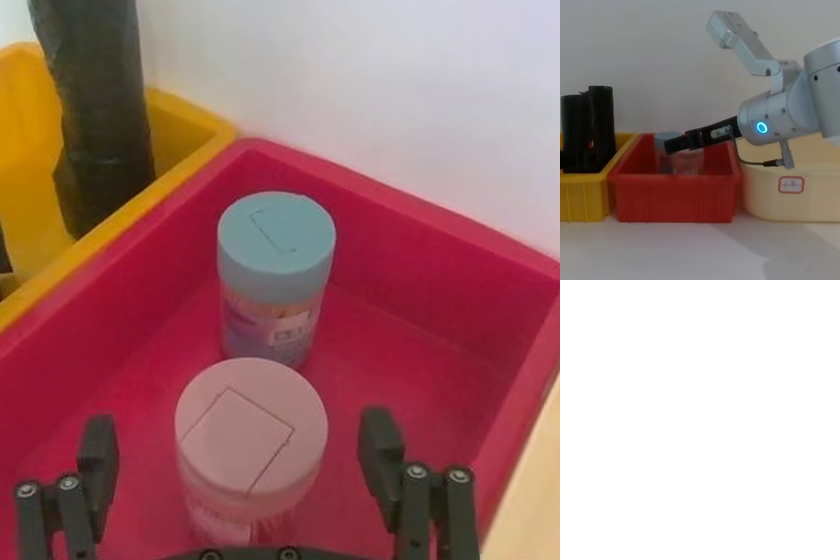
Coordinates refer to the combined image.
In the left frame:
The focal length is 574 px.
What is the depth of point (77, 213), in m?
0.313
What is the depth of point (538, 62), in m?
0.207
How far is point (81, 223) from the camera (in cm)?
31.7
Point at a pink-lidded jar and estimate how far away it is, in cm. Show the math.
Location: (249, 454)
Endpoints: (177, 451), (325, 451)
Apparent size = 325 - 177 = 148 px
True size ~ 4.5 cm
Depth = focal length * true size / apparent size = 574 * 4.5 / 148 = 17.5 cm
